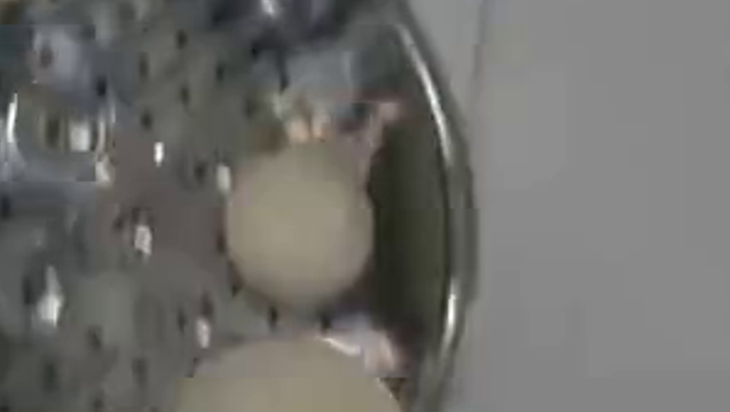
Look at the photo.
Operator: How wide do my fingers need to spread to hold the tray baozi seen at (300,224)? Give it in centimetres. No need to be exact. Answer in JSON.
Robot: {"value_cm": 7}
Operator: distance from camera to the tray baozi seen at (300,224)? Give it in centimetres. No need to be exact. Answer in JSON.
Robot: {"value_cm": 36}
